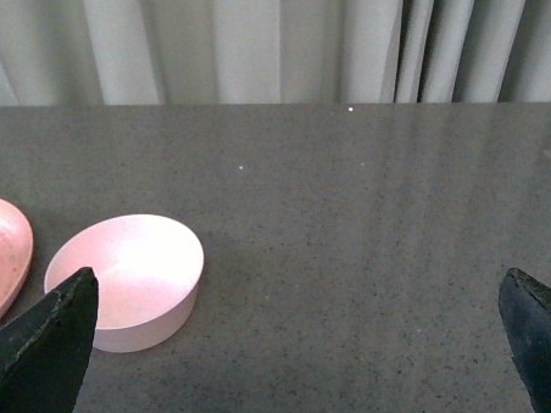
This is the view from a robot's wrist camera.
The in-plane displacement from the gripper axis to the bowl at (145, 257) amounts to 4.3 inches left and 8.3 inches down.
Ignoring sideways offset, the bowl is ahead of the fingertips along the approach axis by 10.2 inches.
